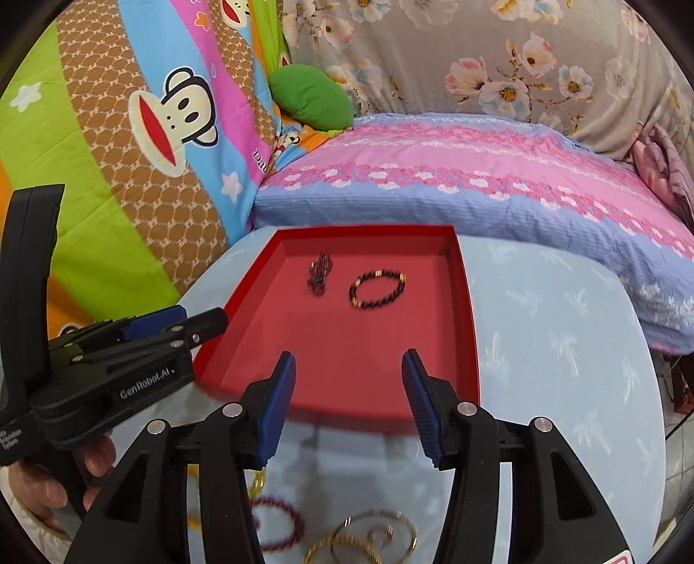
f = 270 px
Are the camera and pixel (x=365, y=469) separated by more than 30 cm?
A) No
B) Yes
A
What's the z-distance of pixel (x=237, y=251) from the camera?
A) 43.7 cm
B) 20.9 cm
A
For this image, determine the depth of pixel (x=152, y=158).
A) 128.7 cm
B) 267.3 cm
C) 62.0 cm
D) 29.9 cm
D
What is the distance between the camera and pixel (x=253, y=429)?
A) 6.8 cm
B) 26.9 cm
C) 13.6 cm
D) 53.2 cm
A
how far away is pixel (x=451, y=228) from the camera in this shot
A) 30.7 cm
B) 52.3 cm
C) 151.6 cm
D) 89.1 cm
A
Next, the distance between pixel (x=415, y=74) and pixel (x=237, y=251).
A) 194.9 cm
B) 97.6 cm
B
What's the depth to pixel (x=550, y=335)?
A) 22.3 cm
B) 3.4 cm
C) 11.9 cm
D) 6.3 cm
A
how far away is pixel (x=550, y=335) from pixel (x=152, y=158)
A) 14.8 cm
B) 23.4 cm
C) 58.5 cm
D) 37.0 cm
C
